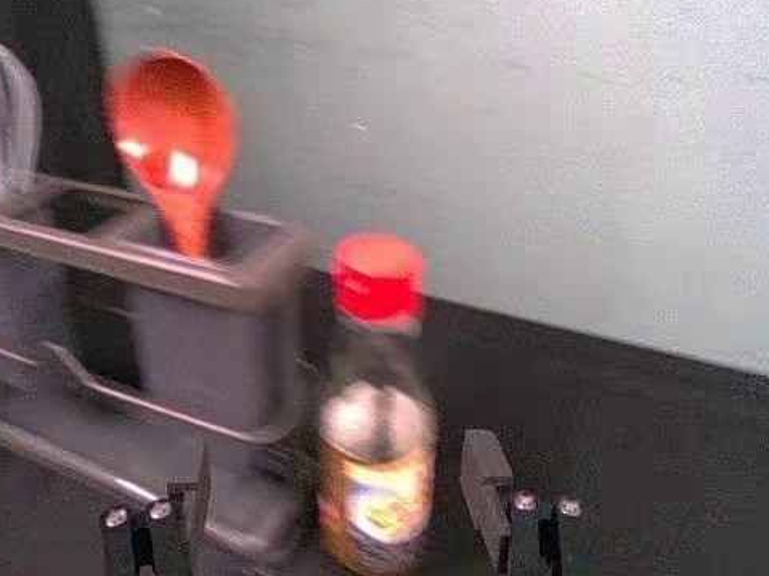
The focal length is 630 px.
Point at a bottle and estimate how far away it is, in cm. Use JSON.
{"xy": [378, 419], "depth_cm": 25.8}
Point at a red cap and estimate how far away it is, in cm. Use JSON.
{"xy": [378, 268], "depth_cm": 23.6}
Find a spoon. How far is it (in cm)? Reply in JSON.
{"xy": [174, 122], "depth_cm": 29.0}
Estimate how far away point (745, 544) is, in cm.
31.9
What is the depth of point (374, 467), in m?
0.260
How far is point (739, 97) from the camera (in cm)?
61.8
